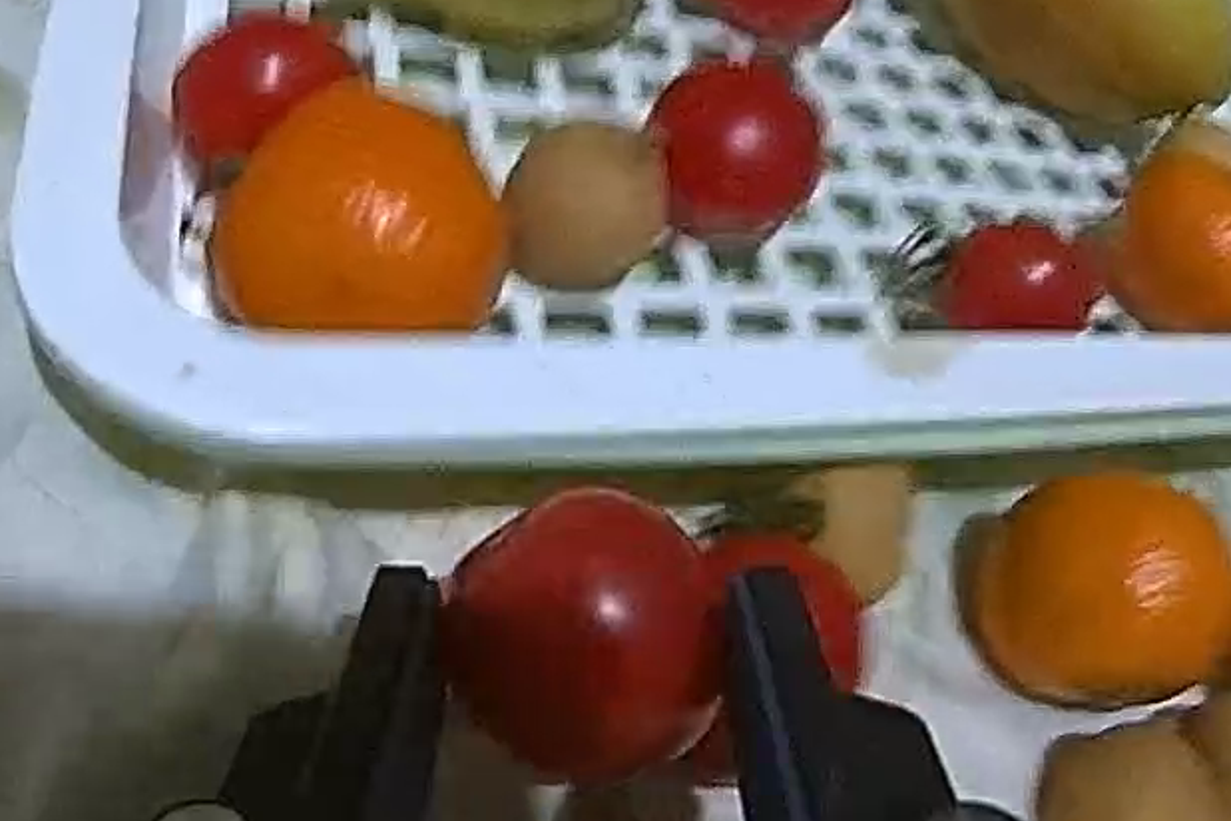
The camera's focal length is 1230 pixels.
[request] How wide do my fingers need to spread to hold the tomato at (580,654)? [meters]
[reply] Roughly 0.028 m
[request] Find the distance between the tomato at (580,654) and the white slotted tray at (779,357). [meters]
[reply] Roughly 0.056 m
